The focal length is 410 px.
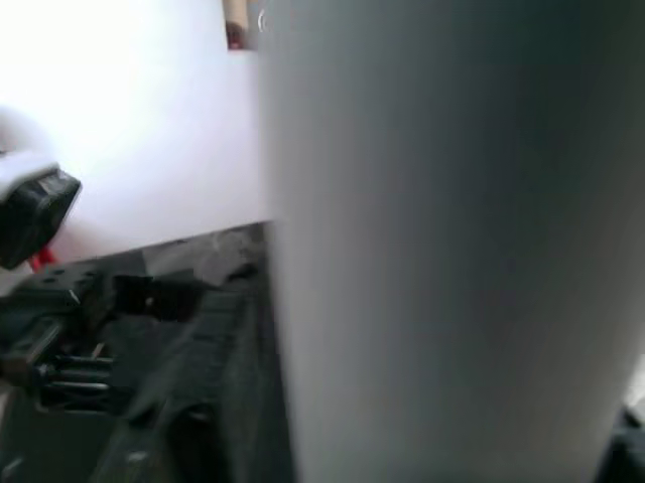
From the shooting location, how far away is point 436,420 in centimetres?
6.4

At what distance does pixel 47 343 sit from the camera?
0.499 ft

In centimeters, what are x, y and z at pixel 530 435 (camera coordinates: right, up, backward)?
(3.3, -3.2, -6.5)

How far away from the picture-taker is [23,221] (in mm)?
153

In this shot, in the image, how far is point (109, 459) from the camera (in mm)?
62

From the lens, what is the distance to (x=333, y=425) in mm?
71

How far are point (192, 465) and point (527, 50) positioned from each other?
7.4 cm

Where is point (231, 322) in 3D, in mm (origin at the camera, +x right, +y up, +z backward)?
(-20, -18, -85)

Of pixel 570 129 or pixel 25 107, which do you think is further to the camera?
pixel 25 107

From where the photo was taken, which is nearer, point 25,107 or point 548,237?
point 548,237

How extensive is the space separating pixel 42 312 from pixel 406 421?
6.13 inches

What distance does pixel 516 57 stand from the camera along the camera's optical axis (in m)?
0.044

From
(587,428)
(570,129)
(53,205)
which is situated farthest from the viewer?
(53,205)

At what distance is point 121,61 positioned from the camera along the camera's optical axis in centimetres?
81.0

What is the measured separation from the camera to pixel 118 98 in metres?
0.828

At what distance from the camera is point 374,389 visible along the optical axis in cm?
6.4

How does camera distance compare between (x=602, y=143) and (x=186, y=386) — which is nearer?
(x=602, y=143)

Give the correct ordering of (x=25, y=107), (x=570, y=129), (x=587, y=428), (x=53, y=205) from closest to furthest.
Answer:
1. (x=570, y=129)
2. (x=587, y=428)
3. (x=53, y=205)
4. (x=25, y=107)

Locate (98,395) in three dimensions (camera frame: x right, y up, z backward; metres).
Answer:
(-0.086, -0.060, -0.152)

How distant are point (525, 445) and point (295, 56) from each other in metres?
0.068

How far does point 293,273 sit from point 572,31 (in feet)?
0.145
